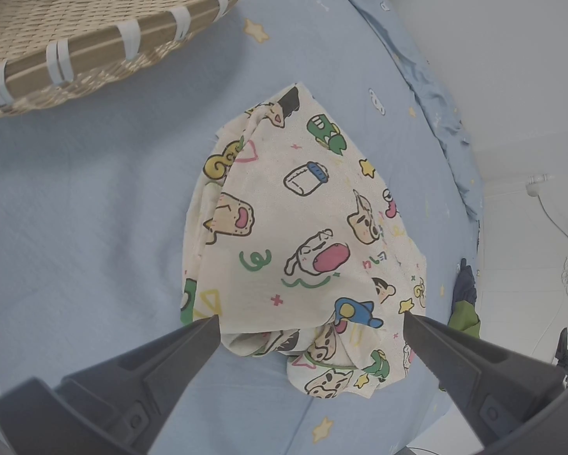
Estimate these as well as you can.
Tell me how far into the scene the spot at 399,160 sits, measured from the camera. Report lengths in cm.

31.2 cm

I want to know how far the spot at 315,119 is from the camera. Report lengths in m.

0.178 m

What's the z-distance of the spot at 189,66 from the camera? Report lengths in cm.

12.9 cm

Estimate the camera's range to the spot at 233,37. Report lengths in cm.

15.1 cm

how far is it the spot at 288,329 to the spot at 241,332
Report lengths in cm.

2.9 cm

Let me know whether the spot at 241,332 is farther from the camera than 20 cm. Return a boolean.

false

